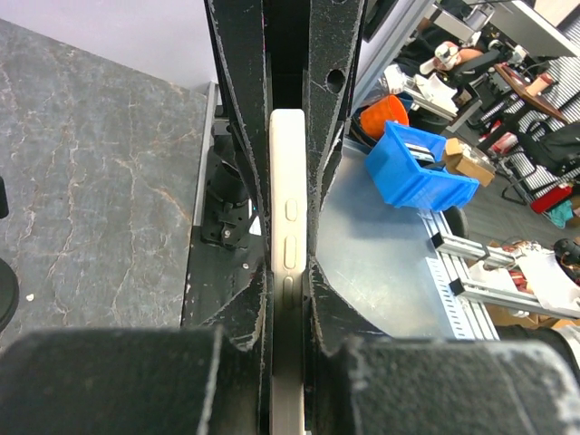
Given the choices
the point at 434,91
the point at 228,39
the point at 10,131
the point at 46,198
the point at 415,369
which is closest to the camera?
the point at 415,369

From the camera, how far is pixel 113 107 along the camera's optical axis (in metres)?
0.57

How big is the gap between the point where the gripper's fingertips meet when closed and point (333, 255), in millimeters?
454

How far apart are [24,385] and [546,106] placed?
4.21m

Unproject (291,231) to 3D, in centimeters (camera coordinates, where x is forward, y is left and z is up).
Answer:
(11.8, 0.1, -0.4)

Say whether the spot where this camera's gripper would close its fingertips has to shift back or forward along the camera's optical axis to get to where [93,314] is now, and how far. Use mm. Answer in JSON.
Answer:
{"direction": "forward", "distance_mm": 221}

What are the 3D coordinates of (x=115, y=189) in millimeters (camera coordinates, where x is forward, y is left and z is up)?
(474, 241, 39)

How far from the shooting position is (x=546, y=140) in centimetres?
339.8

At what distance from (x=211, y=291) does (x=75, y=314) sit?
0.487 feet

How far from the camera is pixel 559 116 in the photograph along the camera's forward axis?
3326mm

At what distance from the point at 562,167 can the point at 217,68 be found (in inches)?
163.44

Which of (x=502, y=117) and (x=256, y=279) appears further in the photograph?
(x=502, y=117)

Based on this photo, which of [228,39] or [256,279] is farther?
[228,39]

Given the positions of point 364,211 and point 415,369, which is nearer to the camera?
point 415,369

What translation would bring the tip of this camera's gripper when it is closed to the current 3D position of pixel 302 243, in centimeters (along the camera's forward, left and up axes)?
(-3.1, -0.4, 1.0)

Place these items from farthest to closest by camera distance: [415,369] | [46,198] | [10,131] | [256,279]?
[10,131] > [46,198] > [256,279] > [415,369]

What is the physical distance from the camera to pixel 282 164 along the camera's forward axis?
116 millimetres

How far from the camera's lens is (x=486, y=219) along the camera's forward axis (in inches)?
118.44

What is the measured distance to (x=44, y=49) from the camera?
571 mm

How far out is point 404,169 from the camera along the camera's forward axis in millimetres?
715

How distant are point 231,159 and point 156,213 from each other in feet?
0.42

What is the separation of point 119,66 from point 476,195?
3259 mm

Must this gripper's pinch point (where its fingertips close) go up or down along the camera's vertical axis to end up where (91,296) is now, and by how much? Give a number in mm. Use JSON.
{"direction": "down", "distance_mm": 65}

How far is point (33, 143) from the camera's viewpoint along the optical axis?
458mm

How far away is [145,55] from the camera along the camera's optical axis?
66.7 cm

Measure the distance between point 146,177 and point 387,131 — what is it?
0.49 metres

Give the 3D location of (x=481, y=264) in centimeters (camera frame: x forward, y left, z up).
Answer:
(79.1, -41.8, -10.2)
